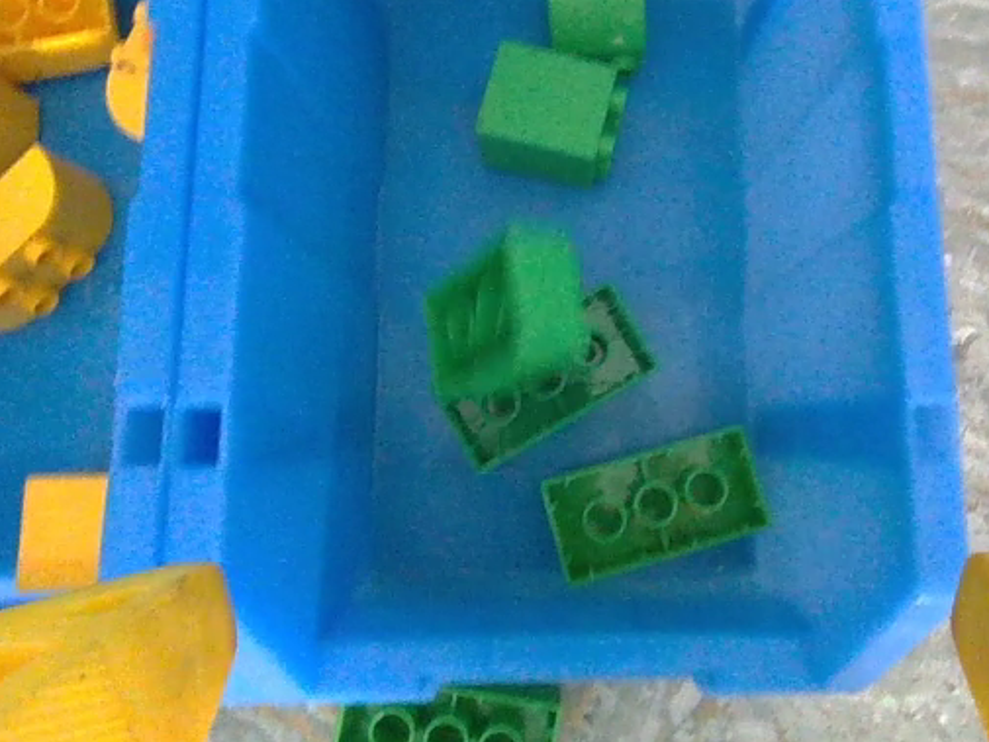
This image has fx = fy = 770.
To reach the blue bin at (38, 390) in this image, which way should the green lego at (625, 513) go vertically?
Up
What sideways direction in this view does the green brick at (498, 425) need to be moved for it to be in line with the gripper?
Right
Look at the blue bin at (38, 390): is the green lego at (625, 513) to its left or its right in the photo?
Right
